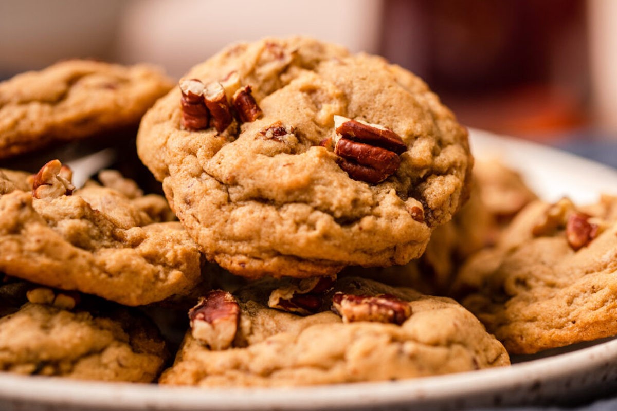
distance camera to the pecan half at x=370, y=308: 0.190m
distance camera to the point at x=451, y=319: 0.190m
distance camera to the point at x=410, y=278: 0.238m
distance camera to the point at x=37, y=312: 0.189m
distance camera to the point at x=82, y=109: 0.236m
